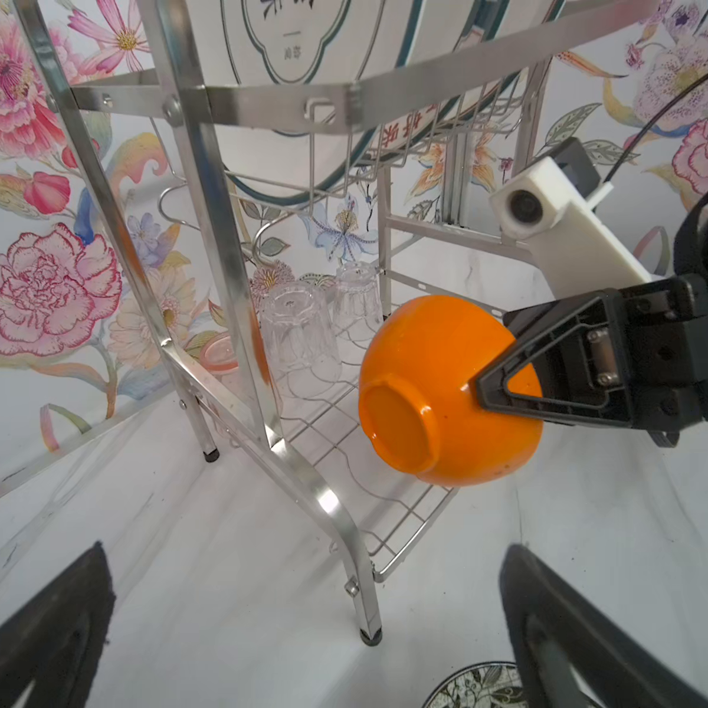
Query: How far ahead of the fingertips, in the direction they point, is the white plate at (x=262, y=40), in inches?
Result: 8.7 in more.
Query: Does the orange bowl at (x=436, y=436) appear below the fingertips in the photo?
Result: No.
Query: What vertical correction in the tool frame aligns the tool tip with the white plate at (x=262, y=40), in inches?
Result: You'd move 5.2 in up.
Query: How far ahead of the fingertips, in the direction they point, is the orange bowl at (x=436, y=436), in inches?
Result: 4.1 in more.
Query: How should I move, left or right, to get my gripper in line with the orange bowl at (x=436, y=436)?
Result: It's right for the orange bowl at (x=436, y=436).
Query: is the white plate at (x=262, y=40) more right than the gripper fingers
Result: No
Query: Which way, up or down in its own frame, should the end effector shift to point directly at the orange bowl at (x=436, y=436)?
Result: You'd move down.
